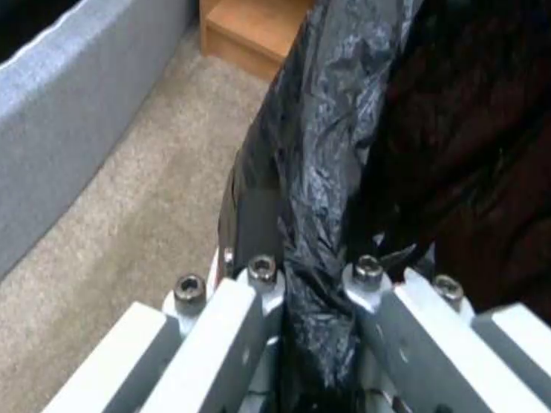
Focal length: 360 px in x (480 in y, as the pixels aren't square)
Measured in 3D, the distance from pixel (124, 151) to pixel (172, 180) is 93mm.
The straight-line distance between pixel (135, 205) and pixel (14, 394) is 229mm.
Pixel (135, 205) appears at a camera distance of 539mm.
